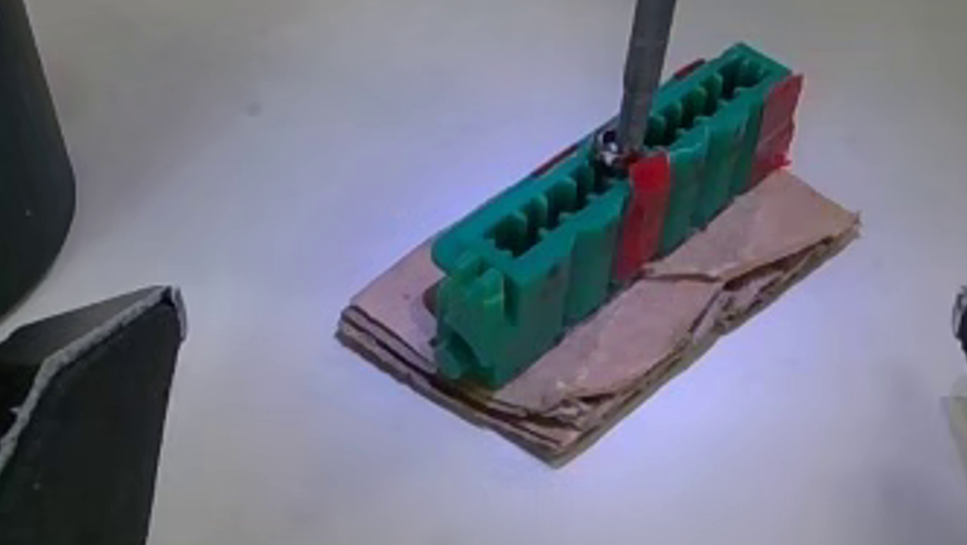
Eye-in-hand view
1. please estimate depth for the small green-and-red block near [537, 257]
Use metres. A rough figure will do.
0.10 m
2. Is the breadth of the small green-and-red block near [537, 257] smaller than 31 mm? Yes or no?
yes
